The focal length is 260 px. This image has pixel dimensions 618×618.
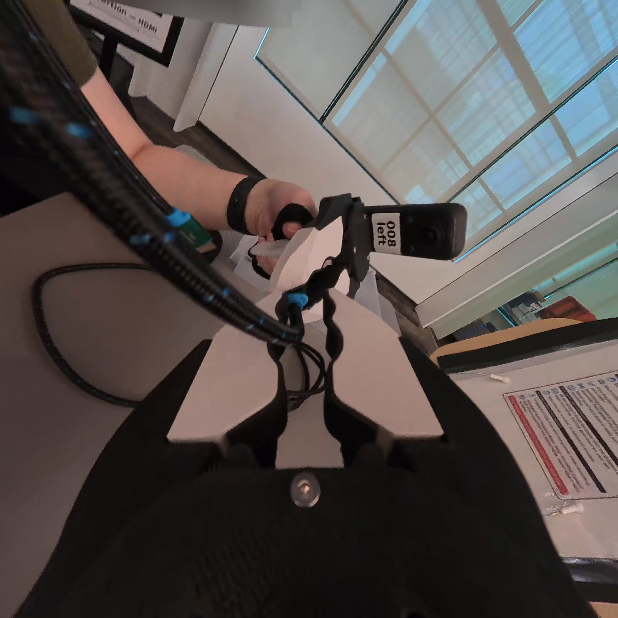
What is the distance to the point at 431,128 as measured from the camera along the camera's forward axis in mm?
2434

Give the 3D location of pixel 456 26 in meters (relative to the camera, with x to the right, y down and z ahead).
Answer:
(1.147, -2.191, 2.011)

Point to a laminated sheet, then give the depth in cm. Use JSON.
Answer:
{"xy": [568, 434], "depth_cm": 30.9}

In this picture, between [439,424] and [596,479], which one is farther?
[596,479]

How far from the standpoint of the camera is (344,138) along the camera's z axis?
8.254ft

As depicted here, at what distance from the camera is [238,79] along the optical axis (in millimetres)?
2225

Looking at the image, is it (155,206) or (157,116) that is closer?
(155,206)

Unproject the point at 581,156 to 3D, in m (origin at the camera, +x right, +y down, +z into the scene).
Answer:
(2.652, -1.479, 2.521)

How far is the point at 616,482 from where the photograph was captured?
267 mm

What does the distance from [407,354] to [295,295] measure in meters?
0.081

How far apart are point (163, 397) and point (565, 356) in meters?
0.497

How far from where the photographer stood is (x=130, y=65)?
1288mm

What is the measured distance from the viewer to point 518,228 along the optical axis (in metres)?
2.911

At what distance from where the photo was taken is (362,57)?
7.037 feet

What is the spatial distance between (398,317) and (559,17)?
8.779 feet

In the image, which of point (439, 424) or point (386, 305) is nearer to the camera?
point (439, 424)

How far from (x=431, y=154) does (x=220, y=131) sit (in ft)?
6.787

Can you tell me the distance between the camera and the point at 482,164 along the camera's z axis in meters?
2.599

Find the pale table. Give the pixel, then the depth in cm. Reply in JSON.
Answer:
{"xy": [83, 334], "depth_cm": 26.1}
